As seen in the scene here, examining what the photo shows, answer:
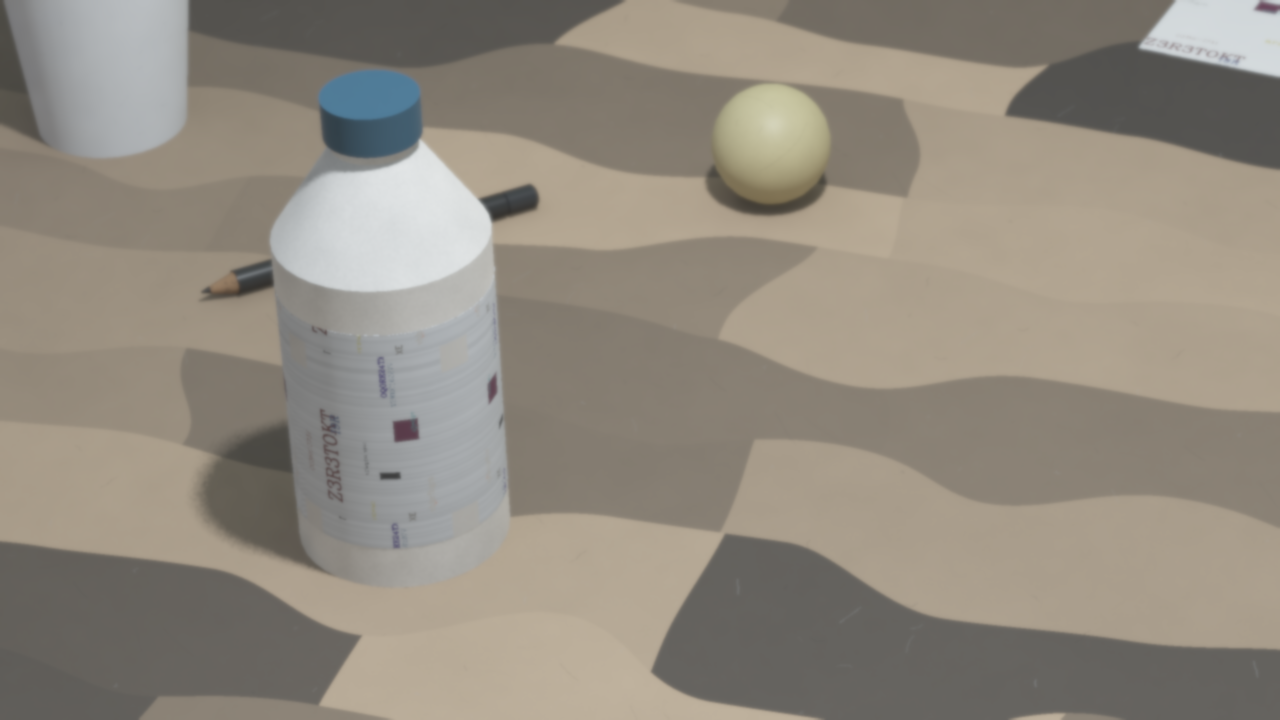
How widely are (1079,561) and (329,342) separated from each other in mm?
243

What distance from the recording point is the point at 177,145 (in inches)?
54.39

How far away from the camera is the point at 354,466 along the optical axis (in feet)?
3.687

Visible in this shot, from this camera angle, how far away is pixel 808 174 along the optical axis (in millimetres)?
1313

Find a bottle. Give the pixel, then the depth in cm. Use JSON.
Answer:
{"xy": [390, 348], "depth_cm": 109.8}

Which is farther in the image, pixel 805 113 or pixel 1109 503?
pixel 805 113

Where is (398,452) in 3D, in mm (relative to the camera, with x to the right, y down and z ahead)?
(-73, 28, 1119)

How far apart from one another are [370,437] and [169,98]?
300 millimetres

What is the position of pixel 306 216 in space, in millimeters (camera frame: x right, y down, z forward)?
(-99, -43, 1097)

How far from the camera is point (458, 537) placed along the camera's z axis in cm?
114.4

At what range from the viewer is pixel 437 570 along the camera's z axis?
114.6cm

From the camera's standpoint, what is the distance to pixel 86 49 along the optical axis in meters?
1.344

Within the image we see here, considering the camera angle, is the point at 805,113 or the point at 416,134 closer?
the point at 416,134

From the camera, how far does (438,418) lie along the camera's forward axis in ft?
3.664

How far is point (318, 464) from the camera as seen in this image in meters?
1.132

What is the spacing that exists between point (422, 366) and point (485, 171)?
0.264 metres

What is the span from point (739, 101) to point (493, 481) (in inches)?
8.91

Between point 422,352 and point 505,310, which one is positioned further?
point 505,310
